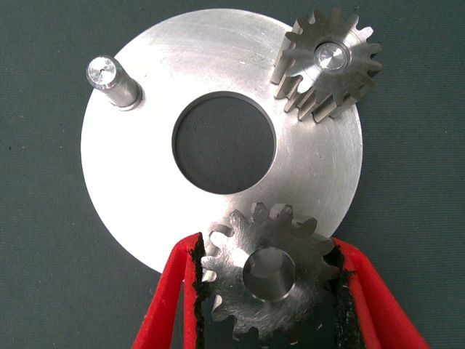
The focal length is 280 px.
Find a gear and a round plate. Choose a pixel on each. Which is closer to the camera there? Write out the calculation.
Gear: pixel (325, 67), depth ≈ 10.9 cm
Round plate: pixel (199, 54), depth ≈ 13.5 cm
Comparison: 10.9 < 13.5
Closer: gear
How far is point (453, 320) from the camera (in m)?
0.139
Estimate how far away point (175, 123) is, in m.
0.133
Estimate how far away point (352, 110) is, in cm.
13.5
